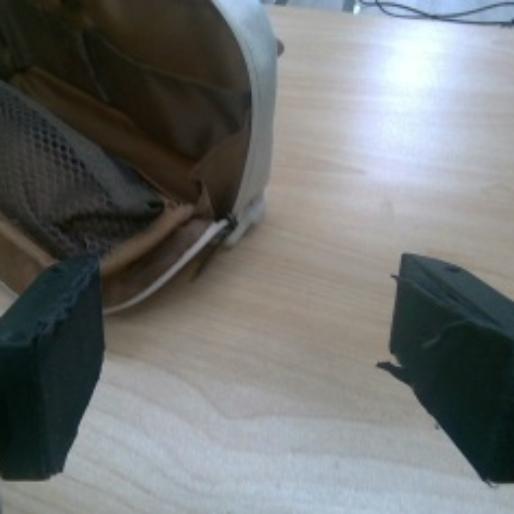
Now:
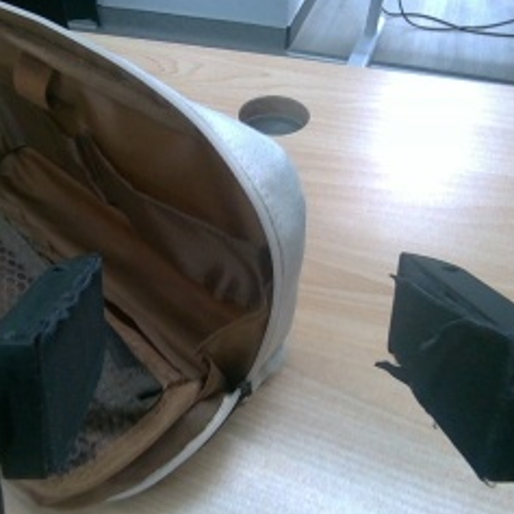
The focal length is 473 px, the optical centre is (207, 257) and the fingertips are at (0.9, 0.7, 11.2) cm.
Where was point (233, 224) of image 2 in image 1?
[218, 75]
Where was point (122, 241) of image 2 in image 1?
[122, 138]
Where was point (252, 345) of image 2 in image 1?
[236, 177]
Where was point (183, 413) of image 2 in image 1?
[180, 224]
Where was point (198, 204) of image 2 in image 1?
[190, 65]
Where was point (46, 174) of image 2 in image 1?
[52, 90]
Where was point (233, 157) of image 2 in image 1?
out of view
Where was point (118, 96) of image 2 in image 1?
out of view
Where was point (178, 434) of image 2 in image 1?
[177, 243]
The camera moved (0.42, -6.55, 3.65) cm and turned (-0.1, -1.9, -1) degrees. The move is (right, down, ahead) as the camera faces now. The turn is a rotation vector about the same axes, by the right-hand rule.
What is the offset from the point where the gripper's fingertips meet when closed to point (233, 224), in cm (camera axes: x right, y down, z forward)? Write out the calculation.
Match in image 1: (218, 75)
Lens distortion: small
Corrected for the turn = (218, 75) rotated by (0.1, 1.9, 1) degrees = (237, 74)
Disparity in y = 74 - 224 = -150 px
Pixels from centre = 74 - 257 = -183 px
Depth = (focal length * move down - pixels from centre * move ahead) / disparity = (473 * (-6.55) - (-183) * 3.65) / (-150) = (-3098.15 - (-667.95)) / (-150) = -2430.2 / (-150) = 16.2 cm
Right of the camera = (x - centre x) * depth / focal length = (233 - 207) * 16.2 / 473 = 0.9 cm
Down from the camera = (y - centre y) * depth / focal length = (224 - 257) * 16.2 / 473 = -1.1 cm
From the fingertips = (right, down, depth) - fingertips = (0.9, -1.1, 16.2) - (0.9, 0.7, 11.2) = (0.0, -1.8, 5.0) cm
Between the fingers? no
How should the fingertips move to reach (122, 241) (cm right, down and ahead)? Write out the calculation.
Match in image 1: (122, 138)
Lens distortion: small
Corrected for the turn = (122, 138) rotated by (0.1, 1.9, 1) degrees = (140, 136)
Disparity in y = 136 - 241 = -105 px
Pixels from centre = 136 - 257 = -121 px
Depth = (focal length * move down - pixels from centre * move ahead) / disparity = (473 * (-6.55) - (-121) * 3.65) / (-105) = (-3098.15 - (-441.65)) / (-105) = -2656.5 / (-105) = 25.3 cm
Right of the camera = (x - centre x) * depth / focal length = (122 - 207) * 25.3 / 473 = -4.5 cm
Down from the camera = (y - centre y) * depth / focal length = (241 - 257) * 25.3 / 473 = -0.9 cm
From the fingertips = (right, down, depth) - fingertips = (-4.5, -0.9, 25.3) - (0.9, 0.7, 11.2) = (-5.4, -1.6, 14.1) cm
Between the fingers? no
